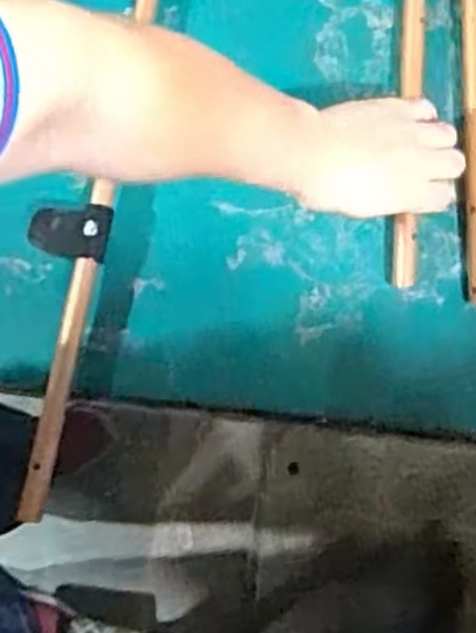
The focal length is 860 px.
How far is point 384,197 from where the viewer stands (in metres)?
0.590

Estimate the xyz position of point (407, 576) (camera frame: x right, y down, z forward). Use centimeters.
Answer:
(23.7, 36.2, 122.6)

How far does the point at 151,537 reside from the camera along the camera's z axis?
1.400 meters

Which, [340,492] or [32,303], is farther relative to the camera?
[340,492]

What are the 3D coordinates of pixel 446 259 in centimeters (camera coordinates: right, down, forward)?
(15.8, -4.3, 64.9)

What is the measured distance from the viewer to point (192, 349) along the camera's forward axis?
0.633 m

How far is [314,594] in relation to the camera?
4.094 ft

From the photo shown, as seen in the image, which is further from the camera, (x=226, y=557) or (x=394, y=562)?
(x=226, y=557)

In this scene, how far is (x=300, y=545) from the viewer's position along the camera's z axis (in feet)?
4.269

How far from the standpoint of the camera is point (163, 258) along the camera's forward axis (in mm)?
640

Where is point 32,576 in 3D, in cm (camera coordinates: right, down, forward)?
(-32.2, 40.7, 138.8)

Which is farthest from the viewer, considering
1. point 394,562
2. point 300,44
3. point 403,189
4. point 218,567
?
point 218,567

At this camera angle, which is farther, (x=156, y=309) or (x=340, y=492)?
(x=340, y=492)

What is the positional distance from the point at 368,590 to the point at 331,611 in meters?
0.059

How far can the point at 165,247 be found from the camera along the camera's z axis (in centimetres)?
64.1

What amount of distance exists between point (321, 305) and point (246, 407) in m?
0.094

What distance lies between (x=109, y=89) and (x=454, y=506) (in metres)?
1.019

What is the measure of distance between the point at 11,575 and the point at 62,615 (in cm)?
10.6

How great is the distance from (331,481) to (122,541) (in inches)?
13.77

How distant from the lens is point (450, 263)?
0.648 m

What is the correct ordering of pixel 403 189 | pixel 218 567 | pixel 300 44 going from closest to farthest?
1. pixel 403 189
2. pixel 300 44
3. pixel 218 567

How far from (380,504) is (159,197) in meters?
0.802

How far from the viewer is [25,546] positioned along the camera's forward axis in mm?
1404
